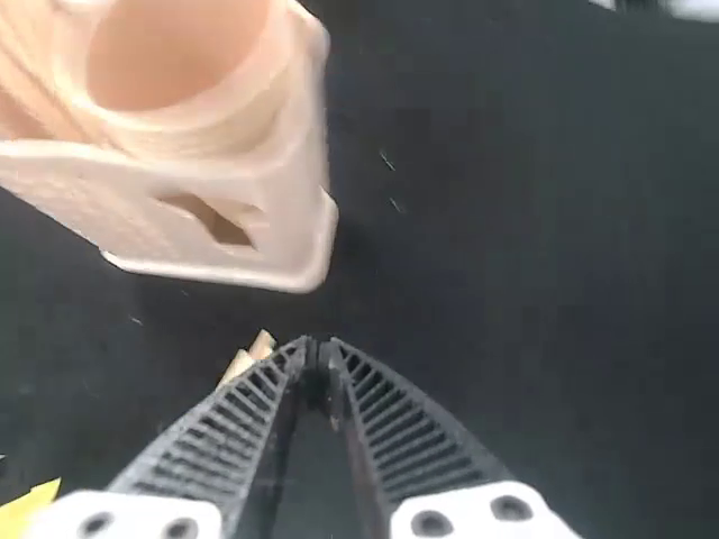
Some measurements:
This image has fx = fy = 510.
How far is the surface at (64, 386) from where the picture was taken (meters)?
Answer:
0.297
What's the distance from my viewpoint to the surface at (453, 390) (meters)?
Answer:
0.293
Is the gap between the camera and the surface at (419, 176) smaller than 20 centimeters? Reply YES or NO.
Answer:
NO.
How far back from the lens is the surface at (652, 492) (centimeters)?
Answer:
27.7
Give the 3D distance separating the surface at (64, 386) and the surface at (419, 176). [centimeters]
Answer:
24.8
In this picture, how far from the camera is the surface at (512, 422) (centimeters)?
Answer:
28.8
